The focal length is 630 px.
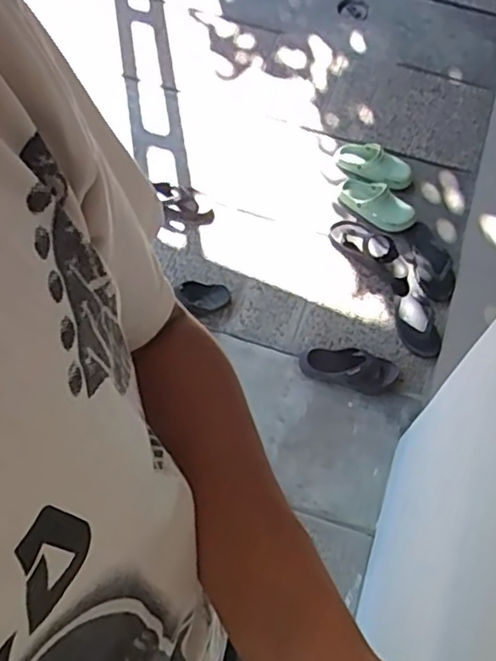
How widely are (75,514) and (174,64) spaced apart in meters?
2.269

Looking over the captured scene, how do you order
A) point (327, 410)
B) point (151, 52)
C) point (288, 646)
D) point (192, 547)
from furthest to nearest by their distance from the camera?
point (151, 52) > point (327, 410) > point (192, 547) > point (288, 646)

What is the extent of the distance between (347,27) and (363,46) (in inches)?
4.05

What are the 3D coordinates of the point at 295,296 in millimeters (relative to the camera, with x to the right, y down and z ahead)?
(140, -100, 1835)

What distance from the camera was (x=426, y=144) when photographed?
2.125 meters

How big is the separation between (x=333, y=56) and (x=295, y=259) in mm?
890

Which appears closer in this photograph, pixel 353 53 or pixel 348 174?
pixel 348 174

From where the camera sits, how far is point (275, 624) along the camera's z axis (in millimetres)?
308

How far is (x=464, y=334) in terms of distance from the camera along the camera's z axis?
1.747 meters

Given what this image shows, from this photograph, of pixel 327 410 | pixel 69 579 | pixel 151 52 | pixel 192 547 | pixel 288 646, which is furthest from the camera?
pixel 151 52

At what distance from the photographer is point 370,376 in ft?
5.542

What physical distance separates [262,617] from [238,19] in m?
2.464

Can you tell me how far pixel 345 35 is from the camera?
2.336m

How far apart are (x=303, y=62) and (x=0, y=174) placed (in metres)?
2.300

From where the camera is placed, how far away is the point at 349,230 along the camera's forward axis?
1916 millimetres

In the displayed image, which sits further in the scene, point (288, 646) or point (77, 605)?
point (288, 646)

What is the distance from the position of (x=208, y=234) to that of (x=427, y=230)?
2.225ft

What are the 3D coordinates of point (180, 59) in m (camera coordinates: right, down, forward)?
(-0.238, -0.958, 2.267)

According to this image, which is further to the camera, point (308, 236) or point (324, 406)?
point (308, 236)

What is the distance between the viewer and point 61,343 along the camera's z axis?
228 millimetres

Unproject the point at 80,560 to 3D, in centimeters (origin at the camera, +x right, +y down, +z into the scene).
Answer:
(-6.1, 8.5, 23.0)

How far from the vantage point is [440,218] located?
1956 mm

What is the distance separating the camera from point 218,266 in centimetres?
185.0
